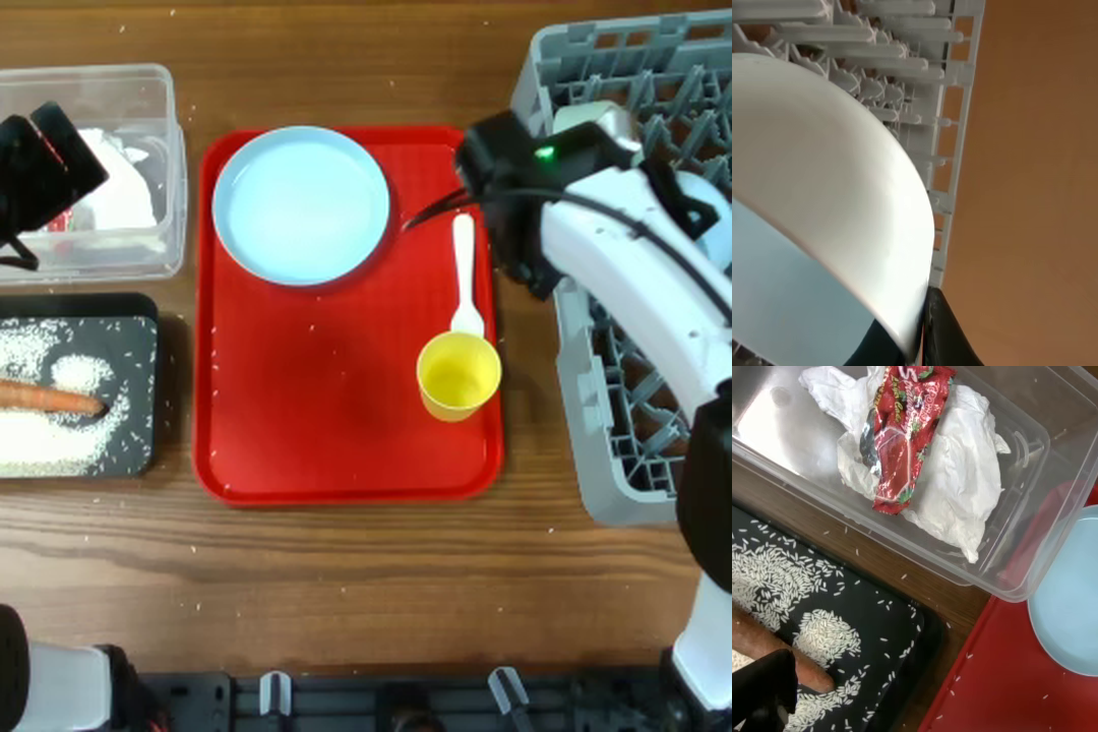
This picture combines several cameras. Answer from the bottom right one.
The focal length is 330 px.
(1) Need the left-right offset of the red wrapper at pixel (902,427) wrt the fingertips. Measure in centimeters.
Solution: left by 4.7 cm
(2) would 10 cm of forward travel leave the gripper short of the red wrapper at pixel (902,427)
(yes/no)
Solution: yes
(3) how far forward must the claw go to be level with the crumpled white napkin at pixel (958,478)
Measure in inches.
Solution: 9.0 in
